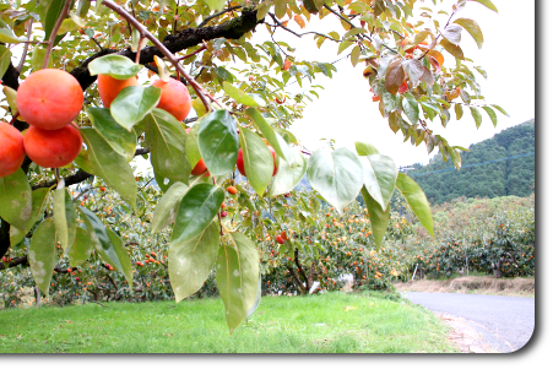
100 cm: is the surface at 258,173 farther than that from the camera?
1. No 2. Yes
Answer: 1.
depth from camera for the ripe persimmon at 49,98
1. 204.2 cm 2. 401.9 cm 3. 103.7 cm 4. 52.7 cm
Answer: 4.
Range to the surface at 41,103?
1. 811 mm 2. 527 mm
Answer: 2.
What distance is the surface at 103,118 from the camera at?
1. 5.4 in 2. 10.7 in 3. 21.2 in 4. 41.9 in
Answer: 3.
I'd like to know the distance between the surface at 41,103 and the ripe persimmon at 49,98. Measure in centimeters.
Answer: 1.2 cm
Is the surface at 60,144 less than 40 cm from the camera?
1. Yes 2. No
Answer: 2.
